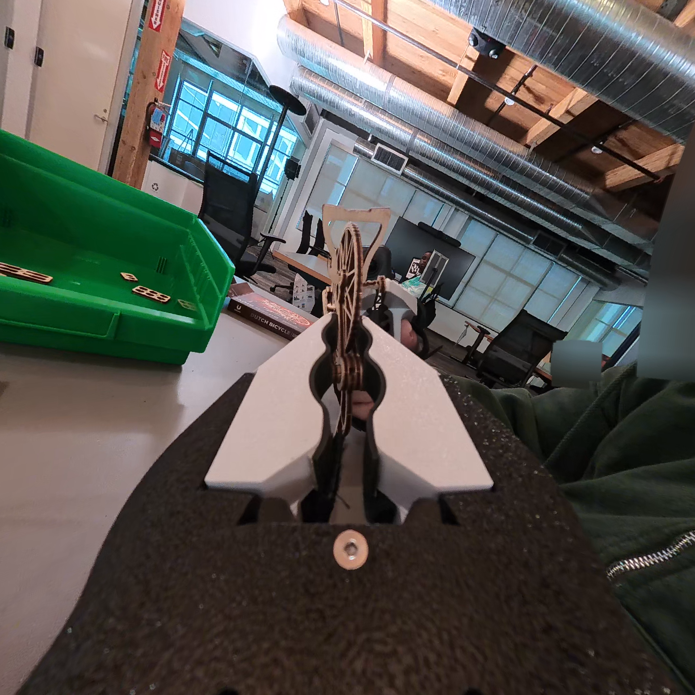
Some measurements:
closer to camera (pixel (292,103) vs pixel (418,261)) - pixel (292,103)
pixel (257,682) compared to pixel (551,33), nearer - pixel (257,682)
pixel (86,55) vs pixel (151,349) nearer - pixel (151,349)
